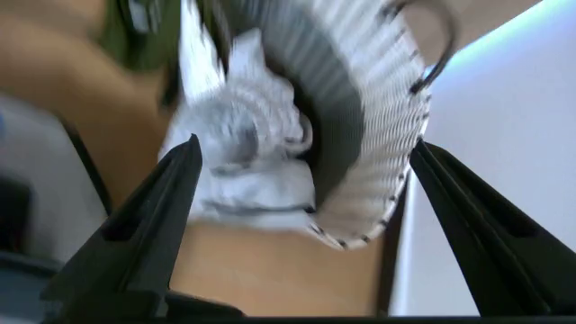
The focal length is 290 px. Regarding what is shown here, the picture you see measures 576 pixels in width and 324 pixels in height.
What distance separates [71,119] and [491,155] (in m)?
0.962

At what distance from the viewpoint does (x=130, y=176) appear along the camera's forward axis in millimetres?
654

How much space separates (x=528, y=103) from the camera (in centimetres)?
63.7

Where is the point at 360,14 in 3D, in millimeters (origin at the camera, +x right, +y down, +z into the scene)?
(127, -244, 489)

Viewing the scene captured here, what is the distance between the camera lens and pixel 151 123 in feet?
2.256

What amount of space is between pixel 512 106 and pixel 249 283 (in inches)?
29.17

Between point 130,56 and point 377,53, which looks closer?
point 377,53

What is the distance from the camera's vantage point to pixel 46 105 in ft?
2.013

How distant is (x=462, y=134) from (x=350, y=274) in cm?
48.2

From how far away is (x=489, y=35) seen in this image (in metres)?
0.731

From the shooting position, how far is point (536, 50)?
62.2 centimetres

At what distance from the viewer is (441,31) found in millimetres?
863

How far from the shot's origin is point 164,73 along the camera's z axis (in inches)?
28.04

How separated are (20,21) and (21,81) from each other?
135mm

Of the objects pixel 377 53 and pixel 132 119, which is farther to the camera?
pixel 132 119

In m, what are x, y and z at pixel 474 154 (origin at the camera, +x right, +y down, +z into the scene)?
(0.480, -0.015, 0.734)

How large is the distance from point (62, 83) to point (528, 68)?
1.017 metres

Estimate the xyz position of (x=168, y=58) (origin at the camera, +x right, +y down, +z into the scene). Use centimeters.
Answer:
(-28.0, -24.8, 70.7)

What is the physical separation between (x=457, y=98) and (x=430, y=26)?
258 mm

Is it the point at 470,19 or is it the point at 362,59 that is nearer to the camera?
the point at 362,59

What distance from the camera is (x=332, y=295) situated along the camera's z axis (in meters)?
0.787
